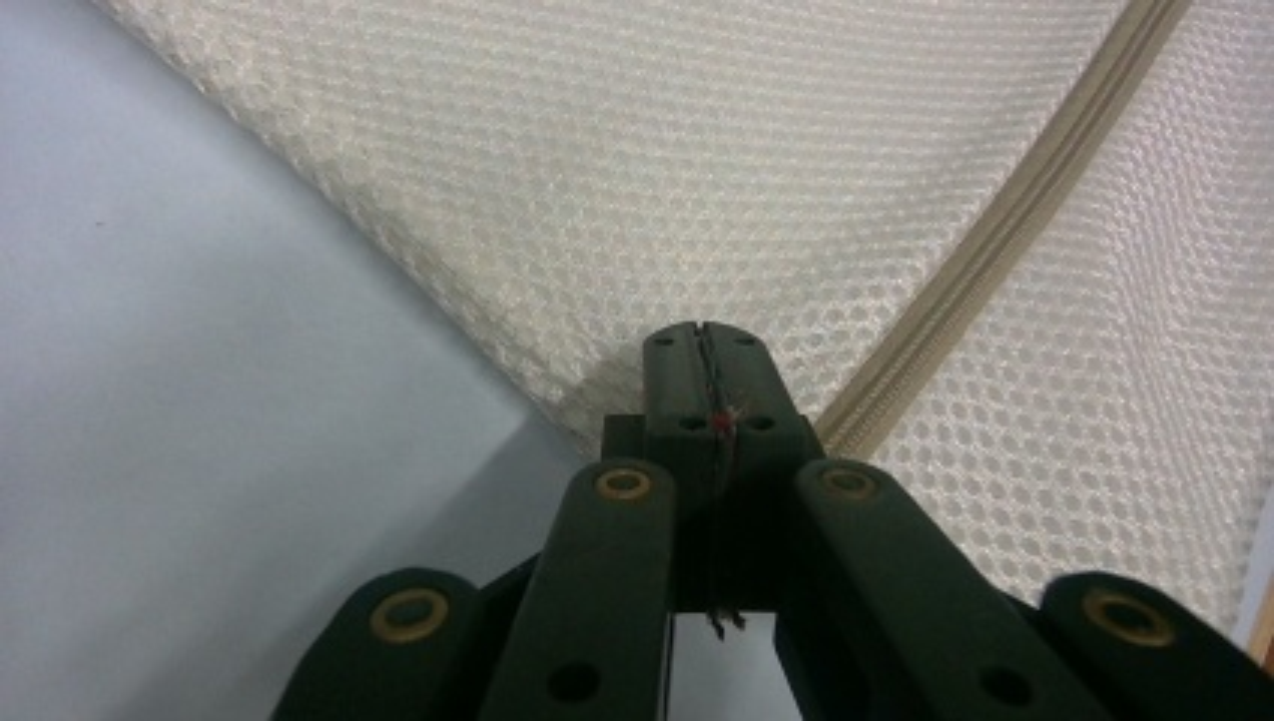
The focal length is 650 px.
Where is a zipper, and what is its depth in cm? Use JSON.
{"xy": [860, 416], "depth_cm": 11.0}
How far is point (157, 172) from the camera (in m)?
0.105
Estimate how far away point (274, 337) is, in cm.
10.2
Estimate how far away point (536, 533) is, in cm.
10.3
